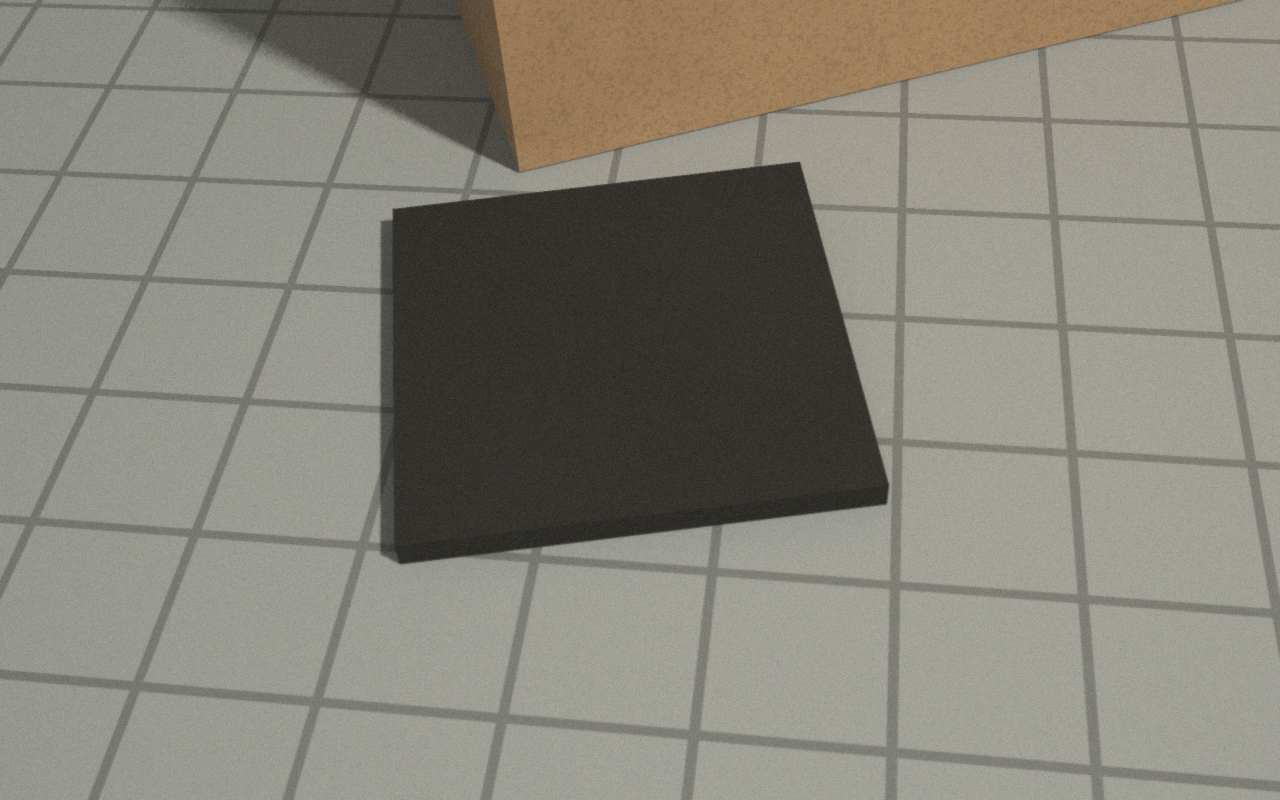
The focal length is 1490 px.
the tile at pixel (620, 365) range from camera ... 0.35 meters
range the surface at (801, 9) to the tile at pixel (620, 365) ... 0.11 meters
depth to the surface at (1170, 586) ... 0.31 meters
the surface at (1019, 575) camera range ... 0.31 meters
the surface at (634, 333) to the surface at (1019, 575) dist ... 0.10 meters
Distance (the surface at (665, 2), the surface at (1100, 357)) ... 0.14 meters
